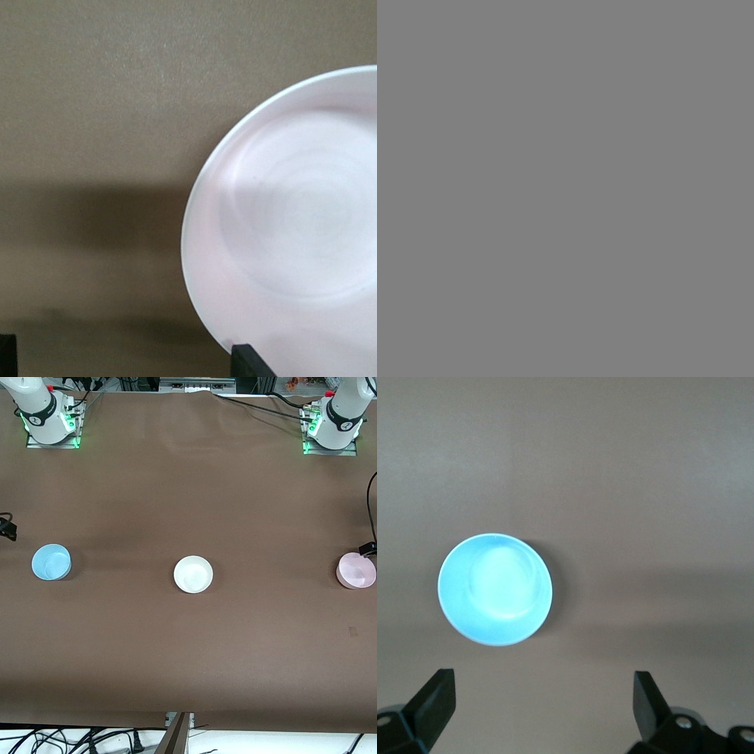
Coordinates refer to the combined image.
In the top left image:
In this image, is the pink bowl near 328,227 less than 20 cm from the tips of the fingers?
yes
